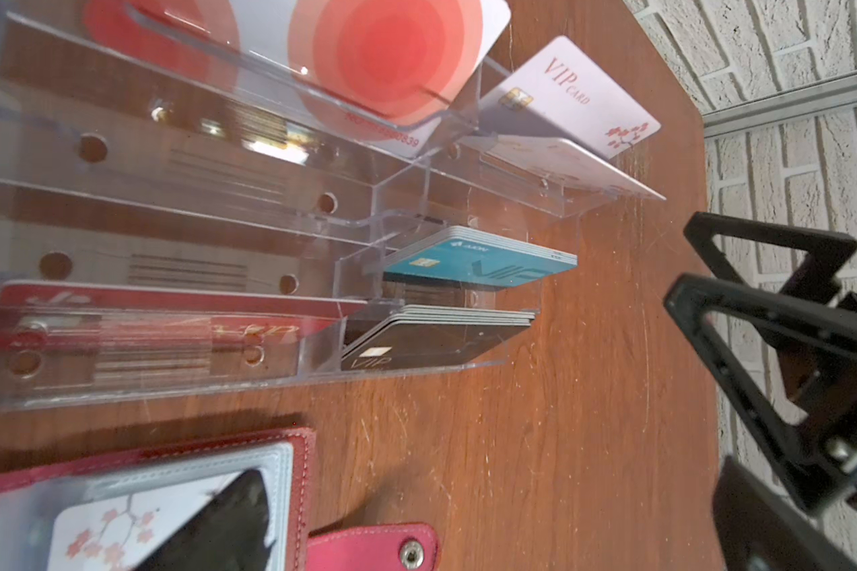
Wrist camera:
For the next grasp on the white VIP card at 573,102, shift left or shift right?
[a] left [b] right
[b]
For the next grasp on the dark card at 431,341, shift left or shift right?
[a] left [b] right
[a]
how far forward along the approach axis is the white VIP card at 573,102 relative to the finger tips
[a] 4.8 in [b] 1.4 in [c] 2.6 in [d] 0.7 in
[a]
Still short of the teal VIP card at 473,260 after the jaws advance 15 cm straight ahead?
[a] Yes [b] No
[b]
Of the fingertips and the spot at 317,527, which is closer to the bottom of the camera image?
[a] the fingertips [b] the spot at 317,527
[b]
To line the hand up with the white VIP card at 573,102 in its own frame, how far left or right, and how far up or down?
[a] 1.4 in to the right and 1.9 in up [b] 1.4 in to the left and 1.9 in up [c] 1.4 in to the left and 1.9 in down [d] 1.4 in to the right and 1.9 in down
[a]
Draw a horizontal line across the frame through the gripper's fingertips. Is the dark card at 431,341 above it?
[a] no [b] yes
[b]
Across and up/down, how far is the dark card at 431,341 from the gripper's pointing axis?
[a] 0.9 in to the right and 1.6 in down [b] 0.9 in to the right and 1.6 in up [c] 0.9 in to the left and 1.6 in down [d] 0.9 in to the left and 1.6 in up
[c]
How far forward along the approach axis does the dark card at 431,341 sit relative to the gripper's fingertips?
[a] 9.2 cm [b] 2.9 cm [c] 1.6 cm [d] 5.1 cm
[a]
